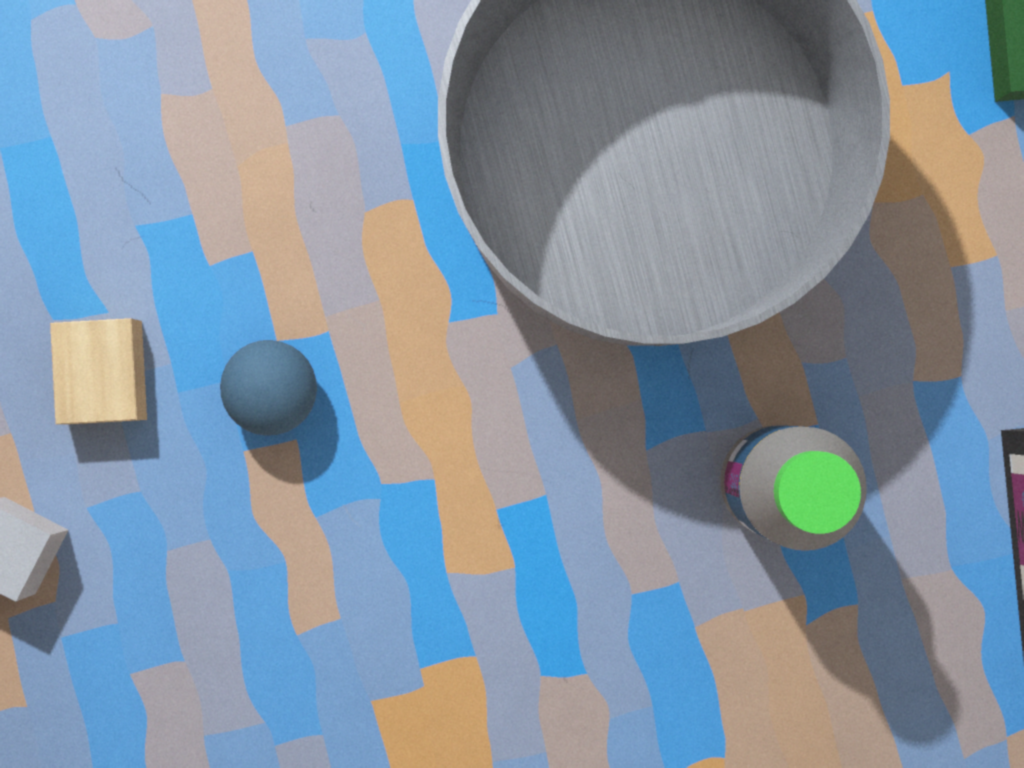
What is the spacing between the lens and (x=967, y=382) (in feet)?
2.544

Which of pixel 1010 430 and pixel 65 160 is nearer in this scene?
pixel 1010 430

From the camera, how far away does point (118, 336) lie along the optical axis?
2.472 ft

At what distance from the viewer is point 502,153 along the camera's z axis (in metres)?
0.773

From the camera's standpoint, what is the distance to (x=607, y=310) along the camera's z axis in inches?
30.38

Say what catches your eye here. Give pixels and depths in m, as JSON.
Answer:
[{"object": "bottle", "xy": [794, 485], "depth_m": 0.665}, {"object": "block", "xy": [98, 371], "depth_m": 0.753}]

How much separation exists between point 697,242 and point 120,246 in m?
0.246

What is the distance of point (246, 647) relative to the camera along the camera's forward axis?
0.774m

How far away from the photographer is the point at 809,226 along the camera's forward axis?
0.772m

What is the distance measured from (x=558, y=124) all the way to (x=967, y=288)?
0.188m

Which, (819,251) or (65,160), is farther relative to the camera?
(65,160)

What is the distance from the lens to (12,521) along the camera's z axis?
744 mm

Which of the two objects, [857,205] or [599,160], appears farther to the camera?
[599,160]

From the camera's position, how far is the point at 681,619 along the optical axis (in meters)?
0.774

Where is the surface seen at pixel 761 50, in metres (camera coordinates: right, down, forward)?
(0.106, -0.142, 0.773)

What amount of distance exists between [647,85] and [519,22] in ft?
0.199

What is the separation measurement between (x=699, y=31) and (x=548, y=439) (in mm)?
185

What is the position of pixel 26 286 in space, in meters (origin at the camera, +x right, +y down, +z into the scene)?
(-0.207, -0.042, 0.776)
